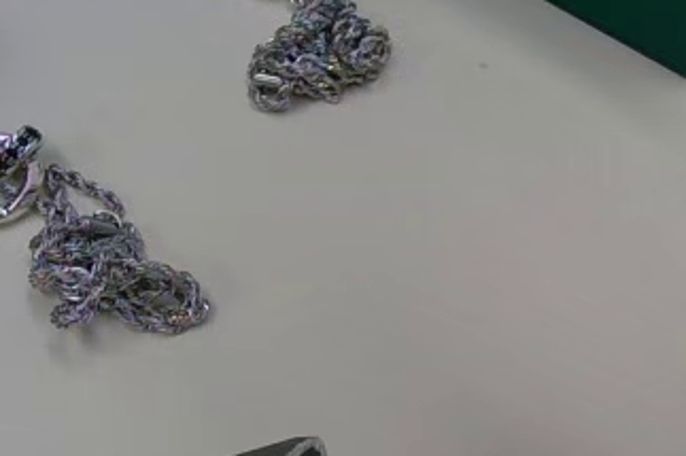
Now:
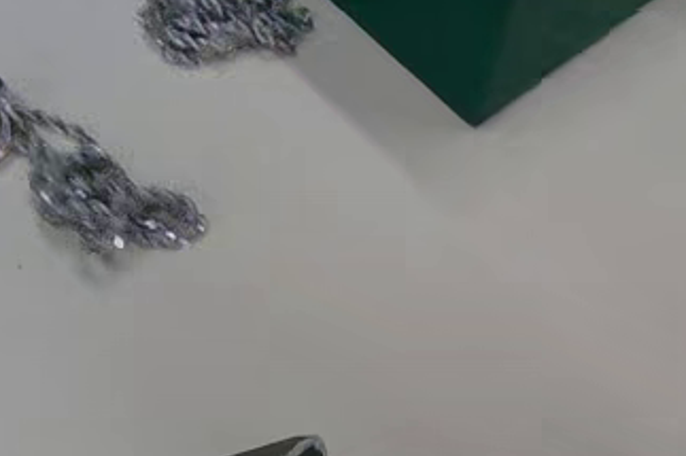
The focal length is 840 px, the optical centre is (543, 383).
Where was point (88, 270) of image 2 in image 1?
[61, 346]
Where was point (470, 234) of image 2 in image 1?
[534, 354]
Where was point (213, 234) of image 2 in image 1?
[216, 321]
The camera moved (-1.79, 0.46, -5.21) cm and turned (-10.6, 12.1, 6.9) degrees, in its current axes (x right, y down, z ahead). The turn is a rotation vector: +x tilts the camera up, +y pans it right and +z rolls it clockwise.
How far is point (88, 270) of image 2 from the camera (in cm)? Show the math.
In image 1: (61, 346)
Lens distortion: small
Without the rotation = (61, 346) rotated by (10.6, -12.1, -6.9) degrees = (-238, 250)
Disparity in x = -238 - 88 = -326 px
Pixels from centre = -238 - 543 = -781 px
Depth = (focal length * move right - pixels from centre * move ahead) / disparity = (840 * (-1.79) - (-781) * (-5.21)) / (-326) = (-1503.6 - 4069.01) / (-326) = -5572.61 / (-326) = 17.1 cm
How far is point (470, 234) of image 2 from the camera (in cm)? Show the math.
In image 1: (534, 354)
Lens distortion: small
Without the rotation = (534, 354) rotated by (10.6, -12.1, -6.9) degrees = (338, 205)
Disparity in x = 338 - 470 = -132 px
Pixels from centre = 338 - 543 = -205 px
Depth = (focal length * move right - pixels from centre * move ahead) / disparity = (840 * (-1.79) - (-205) * (-5.21)) / (-132) = (-1503.6 - 1068.05) / (-132) = -2571.65 / (-132) = 19.5 cm
